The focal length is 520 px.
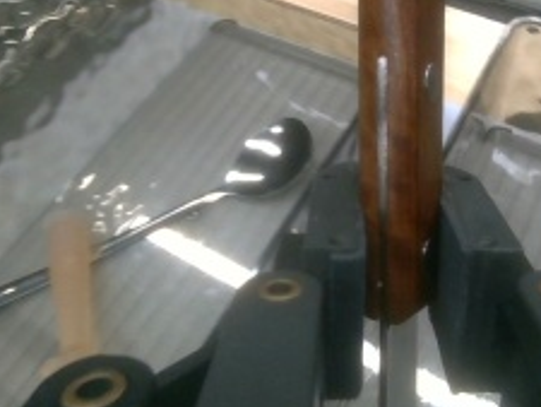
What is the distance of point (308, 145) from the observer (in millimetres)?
258

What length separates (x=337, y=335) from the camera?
7.6cm

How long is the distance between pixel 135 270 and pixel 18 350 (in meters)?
0.059

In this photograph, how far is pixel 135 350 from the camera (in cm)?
24.7

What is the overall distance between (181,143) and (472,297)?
245 mm

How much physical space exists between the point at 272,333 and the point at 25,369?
0.734 feet

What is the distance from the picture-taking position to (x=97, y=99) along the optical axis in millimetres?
291

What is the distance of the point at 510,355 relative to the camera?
69mm

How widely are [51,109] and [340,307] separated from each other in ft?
0.769

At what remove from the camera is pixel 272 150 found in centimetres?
25.7

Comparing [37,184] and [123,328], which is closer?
[123,328]

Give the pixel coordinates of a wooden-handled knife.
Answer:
(400, 63)

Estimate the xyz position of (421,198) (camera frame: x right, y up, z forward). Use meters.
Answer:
(0.025, 0.001, 0.085)

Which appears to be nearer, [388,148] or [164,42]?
[388,148]

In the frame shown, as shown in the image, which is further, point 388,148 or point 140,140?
point 140,140

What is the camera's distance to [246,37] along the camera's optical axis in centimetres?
33.5

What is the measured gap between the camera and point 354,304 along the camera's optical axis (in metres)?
0.076

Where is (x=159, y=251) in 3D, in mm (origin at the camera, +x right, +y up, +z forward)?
(-53, -23, 269)
